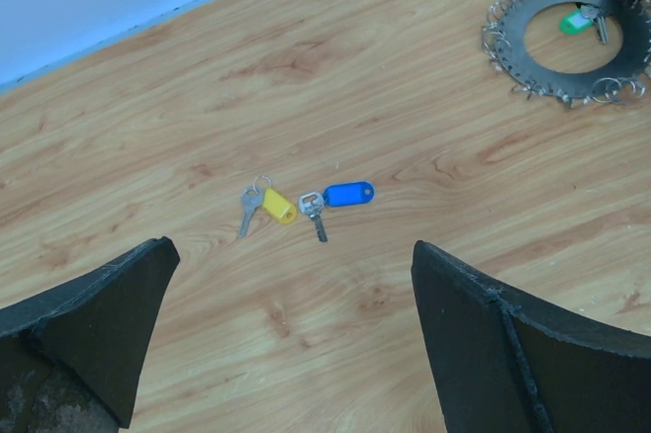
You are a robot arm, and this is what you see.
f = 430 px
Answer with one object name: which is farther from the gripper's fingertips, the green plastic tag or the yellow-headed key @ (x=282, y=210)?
green plastic tag
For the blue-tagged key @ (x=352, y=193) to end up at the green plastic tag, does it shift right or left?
right
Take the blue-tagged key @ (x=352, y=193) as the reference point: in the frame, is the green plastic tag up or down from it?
up
